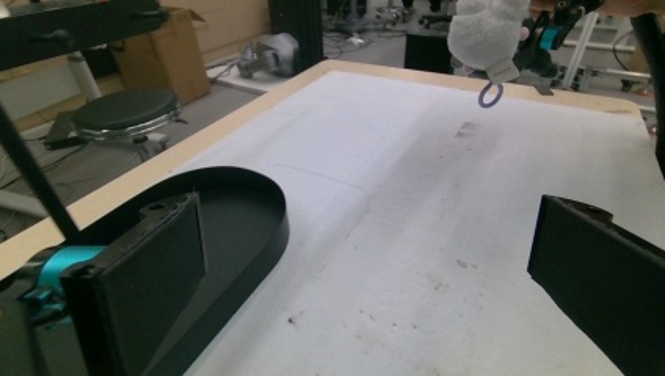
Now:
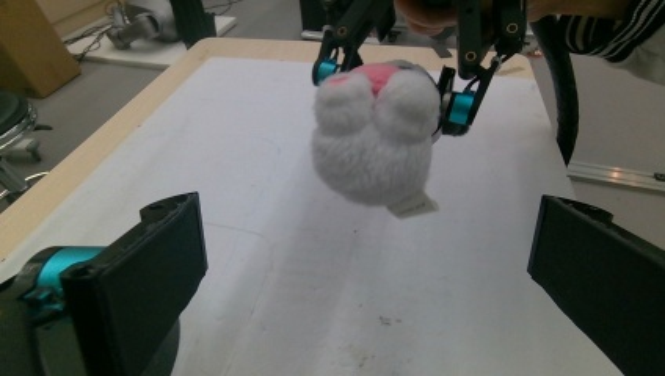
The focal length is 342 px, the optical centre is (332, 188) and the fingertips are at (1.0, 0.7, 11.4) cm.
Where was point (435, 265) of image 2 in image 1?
[514, 234]
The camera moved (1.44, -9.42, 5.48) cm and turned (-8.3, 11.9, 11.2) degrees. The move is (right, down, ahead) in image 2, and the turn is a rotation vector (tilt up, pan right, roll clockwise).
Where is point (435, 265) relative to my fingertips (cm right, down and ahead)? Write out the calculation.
Match in image 1: (514, 234)
Lens distortion: small
Corrected for the turn = (514, 234) rotated by (8.3, -11.9, -11.2) degrees = (431, 156)
Parallax in y = 156 - 265 = -109 px
Pixels from centre = 156 - 188 = -32 px
Depth = (focal length * move down - pixels from centre * move ahead) / parallax = (342 * (-9.42) - (-32) * 5.48) / (-109) = (-3221.64 - (-175.36)) / (-109) = -3046.28 / (-109) = 27.9 cm
Right of the camera = (x - centre x) * depth / focal length = (435 - 332) * 27.9 / 342 = 8.4 cm
Down from the camera = (y - centre y) * depth / focal length = (265 - 188) * 27.9 / 342 = 6.3 cm
Offset = (right, down, depth) - fingertips = (8.4, 6.3, 27.9) - (1.0, 0.7, 11.4) = (7.4, 5.6, 16.5) cm
If I closed now, would that point be between the fingertips? no
